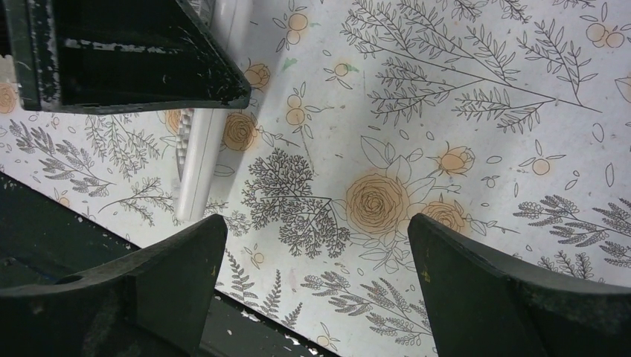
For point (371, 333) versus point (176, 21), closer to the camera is point (176, 21).
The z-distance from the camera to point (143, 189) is 245 millimetres.
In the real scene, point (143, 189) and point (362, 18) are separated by 199 millimetres, point to point.
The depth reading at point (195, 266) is 114 millimetres.
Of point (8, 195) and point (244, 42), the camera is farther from point (8, 195).
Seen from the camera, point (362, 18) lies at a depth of 199 millimetres.
